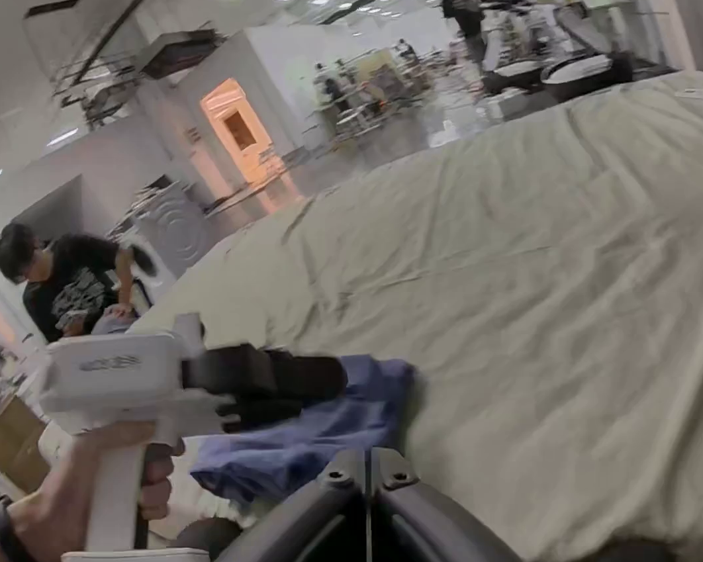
[INFO] farther item, the green-sheeted bed located at (590, 298) vs the point at (333, 249): The point at (333, 249)
[INFO] the point at (96, 457) camera depth: 189 millimetres
[INFO] estimated depth of the point at (305, 283): 709 millimetres
